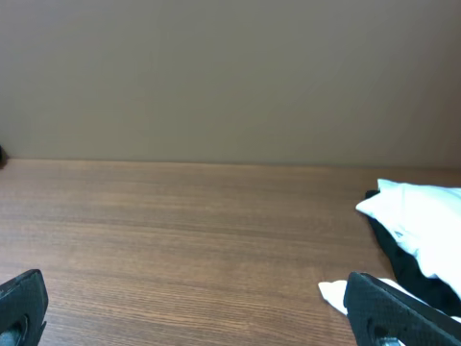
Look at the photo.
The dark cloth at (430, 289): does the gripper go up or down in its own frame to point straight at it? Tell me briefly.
The gripper should go down.
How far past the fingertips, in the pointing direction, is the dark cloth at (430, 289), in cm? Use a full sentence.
For the fingertips to be even with the dark cloth at (430, 289), the arm must advance 16.0 centimetres.
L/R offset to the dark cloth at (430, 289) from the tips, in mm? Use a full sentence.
With respect to the gripper tips, the lateral displacement of the dark cloth at (430, 289) is 226 millimetres right.
